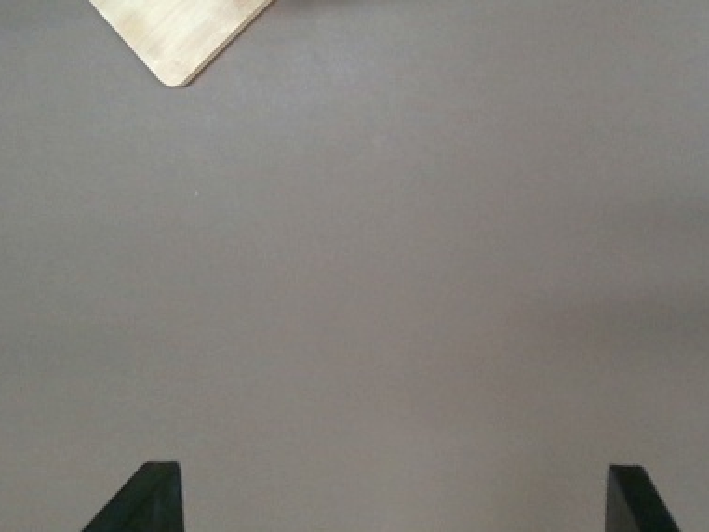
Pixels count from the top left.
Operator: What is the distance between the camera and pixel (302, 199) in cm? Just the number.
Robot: 62.3
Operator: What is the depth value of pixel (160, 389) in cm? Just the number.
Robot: 68.1
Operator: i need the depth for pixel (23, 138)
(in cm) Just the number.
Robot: 66.1
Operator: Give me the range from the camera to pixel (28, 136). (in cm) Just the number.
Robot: 66.0
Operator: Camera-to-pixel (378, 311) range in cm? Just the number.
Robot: 62.8
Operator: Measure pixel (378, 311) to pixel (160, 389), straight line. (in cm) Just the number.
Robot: 21.4
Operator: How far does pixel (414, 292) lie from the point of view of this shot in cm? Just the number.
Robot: 61.9
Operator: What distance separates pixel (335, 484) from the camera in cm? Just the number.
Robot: 66.6
